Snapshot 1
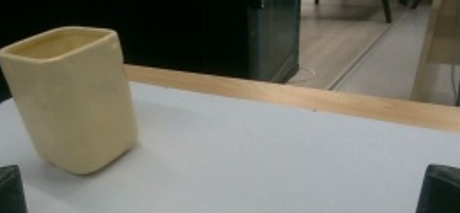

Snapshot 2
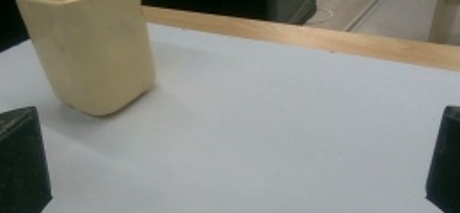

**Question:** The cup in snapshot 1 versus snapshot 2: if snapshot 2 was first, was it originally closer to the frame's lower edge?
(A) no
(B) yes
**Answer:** A

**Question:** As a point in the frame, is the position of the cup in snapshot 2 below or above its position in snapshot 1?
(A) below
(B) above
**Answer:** B

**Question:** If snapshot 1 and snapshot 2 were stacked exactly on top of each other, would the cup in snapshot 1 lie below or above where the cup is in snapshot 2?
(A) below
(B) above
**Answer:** A

